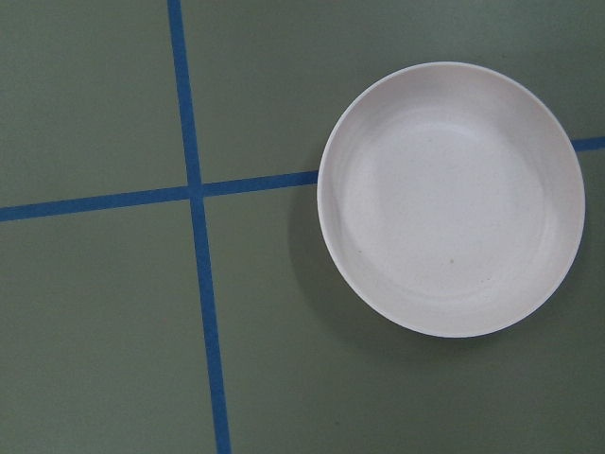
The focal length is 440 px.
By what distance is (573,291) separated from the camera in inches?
13.65

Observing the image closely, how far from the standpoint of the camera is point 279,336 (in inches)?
12.81

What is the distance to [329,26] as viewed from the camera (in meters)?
0.35

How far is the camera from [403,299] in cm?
32.3

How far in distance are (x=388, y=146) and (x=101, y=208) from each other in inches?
8.67

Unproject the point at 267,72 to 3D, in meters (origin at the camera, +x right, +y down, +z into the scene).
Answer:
(-0.028, -0.122, 0.343)

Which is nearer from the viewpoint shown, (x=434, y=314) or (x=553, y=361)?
(x=434, y=314)

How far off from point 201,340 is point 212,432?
6.6 centimetres

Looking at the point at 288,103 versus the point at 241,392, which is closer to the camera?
the point at 241,392

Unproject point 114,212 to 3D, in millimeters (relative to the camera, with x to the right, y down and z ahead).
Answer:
(-138, -12, 323)

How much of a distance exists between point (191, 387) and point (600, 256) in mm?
335

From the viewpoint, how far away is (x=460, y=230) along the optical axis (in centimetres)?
33.8

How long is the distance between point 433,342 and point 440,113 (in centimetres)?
17.8

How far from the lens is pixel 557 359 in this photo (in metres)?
0.34

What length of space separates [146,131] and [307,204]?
0.13 metres

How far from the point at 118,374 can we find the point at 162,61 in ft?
0.77

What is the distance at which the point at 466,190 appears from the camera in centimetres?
34.2

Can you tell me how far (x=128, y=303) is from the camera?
31.8 centimetres

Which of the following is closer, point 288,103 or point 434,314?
point 434,314

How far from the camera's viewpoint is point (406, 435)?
32.6cm

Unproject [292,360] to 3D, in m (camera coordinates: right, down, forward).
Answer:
(-0.007, 0.098, 0.325)
